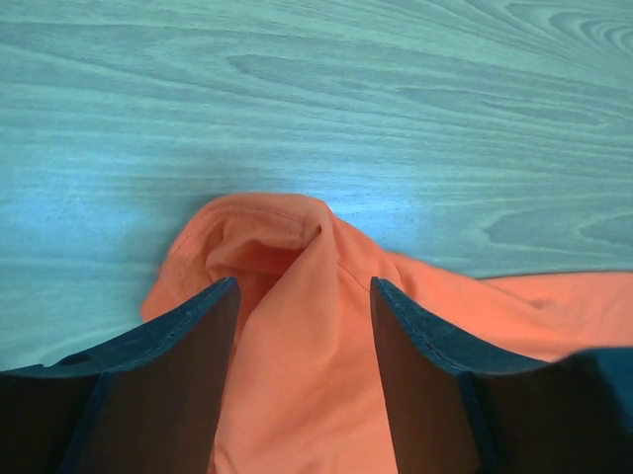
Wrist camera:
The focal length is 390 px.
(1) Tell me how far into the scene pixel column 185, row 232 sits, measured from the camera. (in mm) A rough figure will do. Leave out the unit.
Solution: 217
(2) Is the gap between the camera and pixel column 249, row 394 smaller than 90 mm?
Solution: No
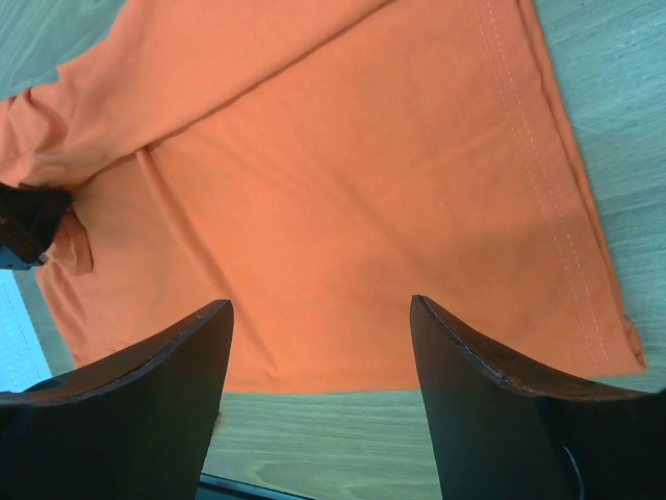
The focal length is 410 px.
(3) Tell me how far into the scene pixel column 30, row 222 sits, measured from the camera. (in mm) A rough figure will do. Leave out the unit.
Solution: 364
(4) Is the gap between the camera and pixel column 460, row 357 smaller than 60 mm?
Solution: No
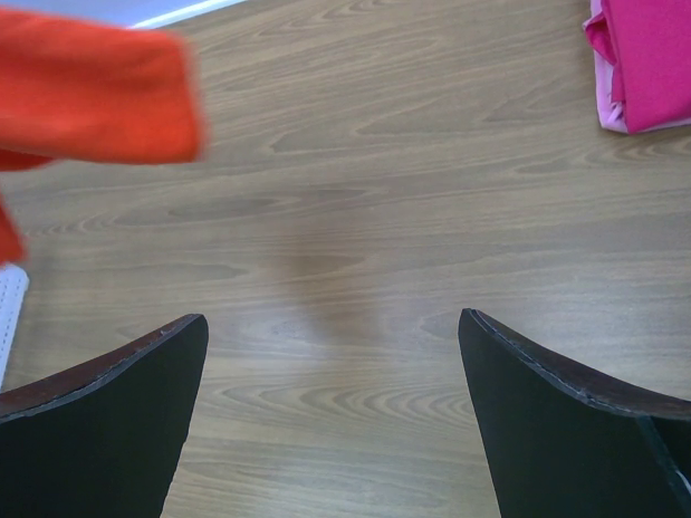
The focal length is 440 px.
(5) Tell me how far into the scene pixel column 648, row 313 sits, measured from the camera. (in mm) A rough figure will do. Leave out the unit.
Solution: 334
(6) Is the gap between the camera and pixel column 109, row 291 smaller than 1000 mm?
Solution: Yes
